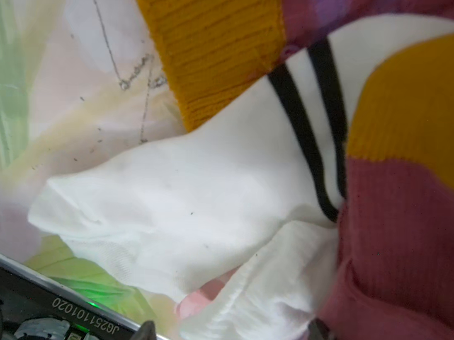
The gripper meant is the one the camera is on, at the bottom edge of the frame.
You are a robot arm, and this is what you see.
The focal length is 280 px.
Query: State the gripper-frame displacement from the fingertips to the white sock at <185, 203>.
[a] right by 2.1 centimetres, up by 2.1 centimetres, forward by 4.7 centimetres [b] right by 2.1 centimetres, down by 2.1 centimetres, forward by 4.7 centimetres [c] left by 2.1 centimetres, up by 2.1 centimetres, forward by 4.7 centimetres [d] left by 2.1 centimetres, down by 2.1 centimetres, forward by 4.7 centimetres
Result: c
